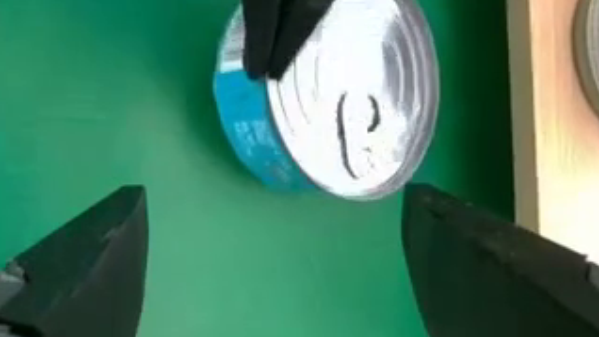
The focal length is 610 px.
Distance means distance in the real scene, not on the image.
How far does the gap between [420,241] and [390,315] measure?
0.18 m

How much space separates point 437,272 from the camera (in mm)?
99

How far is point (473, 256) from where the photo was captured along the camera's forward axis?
3.42 inches

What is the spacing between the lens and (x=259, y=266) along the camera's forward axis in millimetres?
247

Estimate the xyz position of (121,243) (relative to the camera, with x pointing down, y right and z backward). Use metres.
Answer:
(0.010, -0.024, -0.082)

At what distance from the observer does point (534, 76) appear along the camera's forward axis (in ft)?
0.83

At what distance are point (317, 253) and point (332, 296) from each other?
19 mm

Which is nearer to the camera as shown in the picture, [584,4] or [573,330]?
[573,330]

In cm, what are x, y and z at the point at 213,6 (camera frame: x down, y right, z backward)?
(-6.4, -3.4, -23.6)

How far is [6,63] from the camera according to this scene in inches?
7.91

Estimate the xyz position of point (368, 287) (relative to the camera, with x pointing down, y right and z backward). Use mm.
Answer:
(49, 28, -271)

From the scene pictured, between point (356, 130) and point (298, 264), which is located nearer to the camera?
point (356, 130)

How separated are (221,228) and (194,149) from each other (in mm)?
32

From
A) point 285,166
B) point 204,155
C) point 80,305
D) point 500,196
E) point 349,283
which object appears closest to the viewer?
point 80,305

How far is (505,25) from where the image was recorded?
305 millimetres

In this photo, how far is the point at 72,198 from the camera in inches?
8.38

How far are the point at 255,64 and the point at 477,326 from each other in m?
0.12

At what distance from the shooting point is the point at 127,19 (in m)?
0.22

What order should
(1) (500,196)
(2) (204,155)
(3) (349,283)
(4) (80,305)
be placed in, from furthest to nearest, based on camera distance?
(1) (500,196) > (3) (349,283) > (2) (204,155) > (4) (80,305)

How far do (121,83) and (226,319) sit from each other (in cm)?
9.8

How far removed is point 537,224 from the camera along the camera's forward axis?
0.836ft

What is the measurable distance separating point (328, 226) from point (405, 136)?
5.5 cm

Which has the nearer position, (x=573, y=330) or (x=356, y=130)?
(x=573, y=330)
